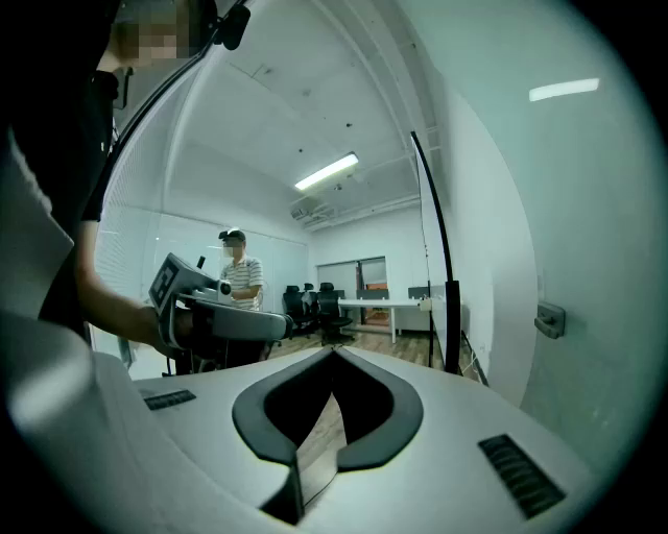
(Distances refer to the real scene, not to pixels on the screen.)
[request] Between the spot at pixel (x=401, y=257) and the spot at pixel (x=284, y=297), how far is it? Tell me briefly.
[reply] Straight line: 8.9 ft.
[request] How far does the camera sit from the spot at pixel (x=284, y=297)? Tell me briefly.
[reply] About 11.3 ft.
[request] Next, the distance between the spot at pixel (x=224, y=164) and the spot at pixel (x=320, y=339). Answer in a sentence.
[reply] The distance is about 13.9 ft.
